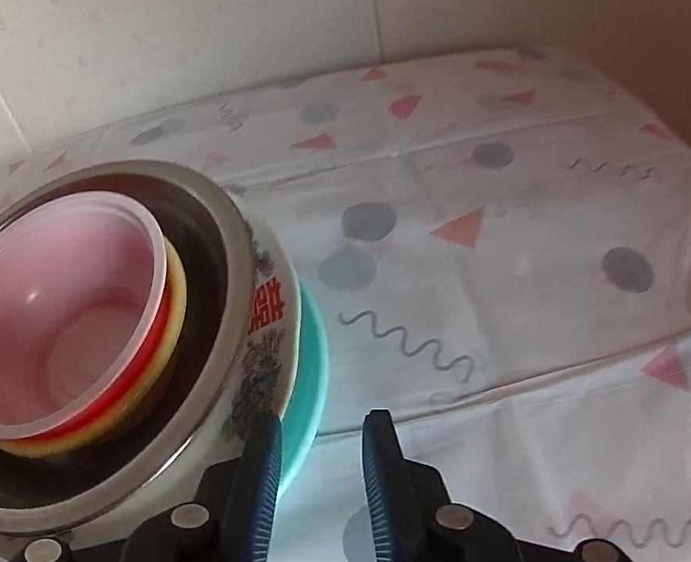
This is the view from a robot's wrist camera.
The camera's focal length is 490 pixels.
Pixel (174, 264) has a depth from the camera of 17.4cm.
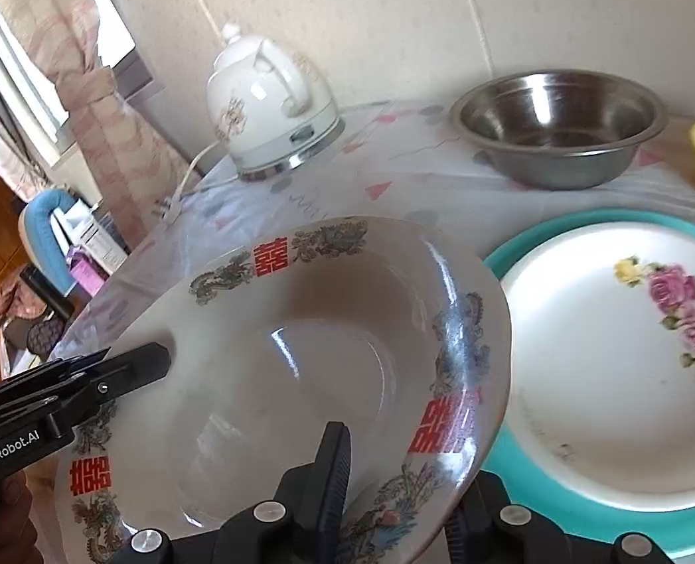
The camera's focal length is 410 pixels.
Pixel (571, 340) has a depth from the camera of 17.4cm.
